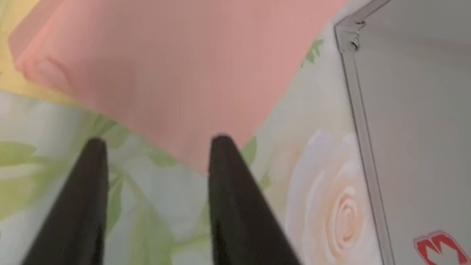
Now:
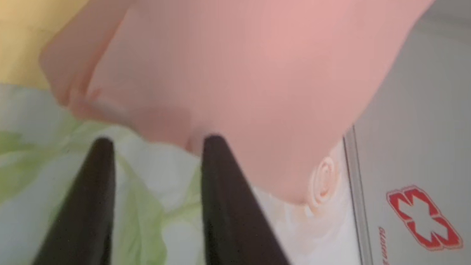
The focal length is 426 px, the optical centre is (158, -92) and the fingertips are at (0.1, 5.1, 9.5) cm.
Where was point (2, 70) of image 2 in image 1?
[19, 82]
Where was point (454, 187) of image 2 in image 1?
out of view
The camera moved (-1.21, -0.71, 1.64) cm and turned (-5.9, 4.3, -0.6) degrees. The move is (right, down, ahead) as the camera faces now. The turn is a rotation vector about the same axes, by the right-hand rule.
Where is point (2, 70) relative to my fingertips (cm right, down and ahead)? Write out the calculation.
Match in image 1: (19, 82)
Lens distortion: small
Without the rotation = (19, 82) rotated by (5.9, -4.3, 0.6) degrees = (-13, 35)
Disparity in y = 35 - 70 = -35 px
Pixels from centre = 35 - (-92) = 127 px
Depth = (focal length · move down - pixels from centre · move ahead) / disparity = (426 · (-0.71) - 127 · 1.64) / (-35) = (-302.46 - 208.28) / (-35) = -510.74 / (-35) = 14.6 cm
Right of the camera ≈ -5.3 cm
Down from the camera ≈ 5.2 cm
From the fingertips = (right, down, depth) - fingertips = (-5.3, 5.2, 14.6) - (0.1, 5.1, 9.5) = (-5.4, 0.1, 5.1) cm
Would closing now pinch that exact spot? no
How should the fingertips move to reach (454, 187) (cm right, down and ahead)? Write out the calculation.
Match in image 1: out of view, so can't triangulate
Estimated depth ≈ 23.2 cm
Right of the camera ≈ 16.2 cm
Down from the camera ≈ 14.2 cm
From the fingertips = (right, down, depth) - fingertips = (16.2, 14.2, 23.2) - (0.1, 5.1, 9.5) = (16.1, 9.1, 13.7) cm
Would closing now pinch that exact spot? no
